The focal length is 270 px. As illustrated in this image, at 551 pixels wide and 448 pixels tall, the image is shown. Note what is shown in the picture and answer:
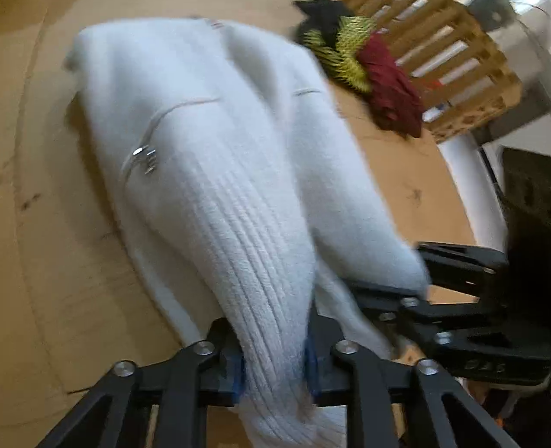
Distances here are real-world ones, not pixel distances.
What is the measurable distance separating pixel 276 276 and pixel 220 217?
28 mm

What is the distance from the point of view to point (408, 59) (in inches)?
19.78

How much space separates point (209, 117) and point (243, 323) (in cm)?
8.0

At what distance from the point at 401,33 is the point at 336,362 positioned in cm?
72.6

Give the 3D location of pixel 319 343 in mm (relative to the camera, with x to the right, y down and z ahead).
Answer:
(16, 42, 86)

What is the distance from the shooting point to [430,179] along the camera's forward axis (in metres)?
0.415

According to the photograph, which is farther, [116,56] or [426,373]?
[116,56]

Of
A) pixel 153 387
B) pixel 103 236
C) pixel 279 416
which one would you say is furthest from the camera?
pixel 103 236

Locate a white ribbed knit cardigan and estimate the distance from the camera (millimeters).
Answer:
[214,150], 95 millimeters

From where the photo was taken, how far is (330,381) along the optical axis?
69 mm

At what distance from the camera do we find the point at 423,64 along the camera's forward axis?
0.477m

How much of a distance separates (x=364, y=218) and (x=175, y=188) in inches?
4.09

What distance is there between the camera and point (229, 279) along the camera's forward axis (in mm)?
88

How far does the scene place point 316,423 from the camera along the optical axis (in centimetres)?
9.4

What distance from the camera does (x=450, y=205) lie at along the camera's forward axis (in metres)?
0.449

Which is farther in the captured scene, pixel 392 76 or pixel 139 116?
pixel 392 76

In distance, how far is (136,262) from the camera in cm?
13.4

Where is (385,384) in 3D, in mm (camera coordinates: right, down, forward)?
(31, 45, 61)

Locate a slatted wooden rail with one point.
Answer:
(432, 20)
